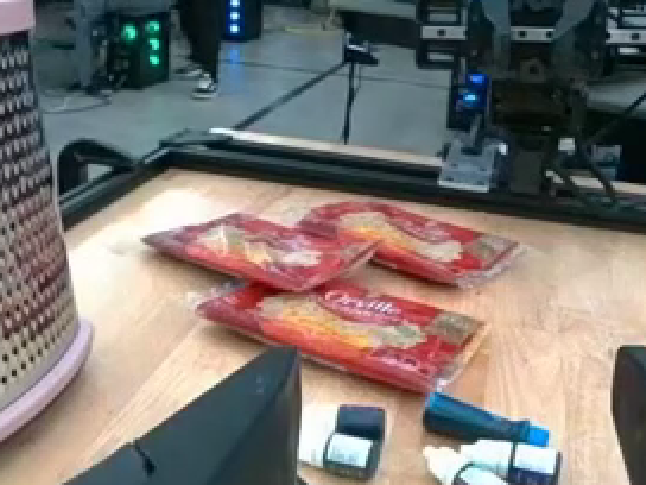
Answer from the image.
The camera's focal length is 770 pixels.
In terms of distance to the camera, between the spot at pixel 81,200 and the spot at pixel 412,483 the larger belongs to the spot at pixel 81,200.
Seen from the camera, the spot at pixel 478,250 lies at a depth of 62.8 cm.
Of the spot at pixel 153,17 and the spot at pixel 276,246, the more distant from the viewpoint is the spot at pixel 153,17.
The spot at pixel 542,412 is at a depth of 43.2 cm.
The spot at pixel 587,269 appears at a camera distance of 62.6 cm.
